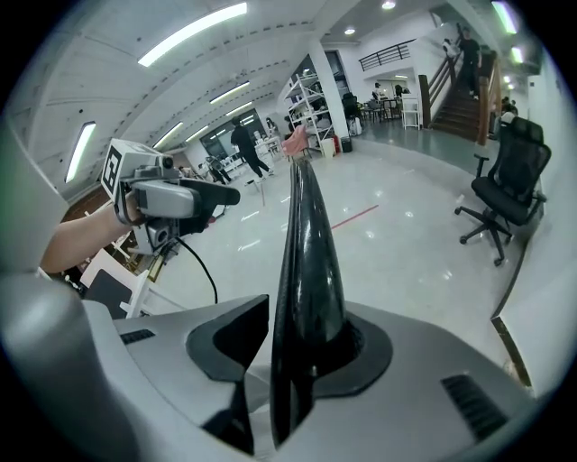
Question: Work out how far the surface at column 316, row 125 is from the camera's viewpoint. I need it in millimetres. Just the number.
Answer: 2760

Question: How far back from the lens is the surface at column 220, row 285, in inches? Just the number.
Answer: 52.9

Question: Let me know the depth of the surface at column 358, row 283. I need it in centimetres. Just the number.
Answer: 88.5

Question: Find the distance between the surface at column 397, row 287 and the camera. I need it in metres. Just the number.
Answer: 0.756

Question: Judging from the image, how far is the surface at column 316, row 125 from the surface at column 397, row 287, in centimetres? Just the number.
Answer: 350.1

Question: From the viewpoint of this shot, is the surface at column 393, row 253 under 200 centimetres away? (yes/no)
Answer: yes

